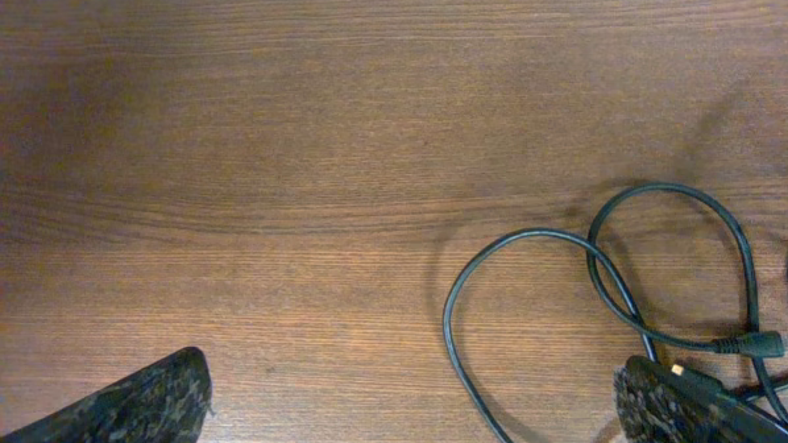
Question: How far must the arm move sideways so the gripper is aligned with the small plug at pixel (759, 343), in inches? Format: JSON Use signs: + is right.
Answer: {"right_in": 8.2}

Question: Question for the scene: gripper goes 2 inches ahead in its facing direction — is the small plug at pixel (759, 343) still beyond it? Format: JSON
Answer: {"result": true}

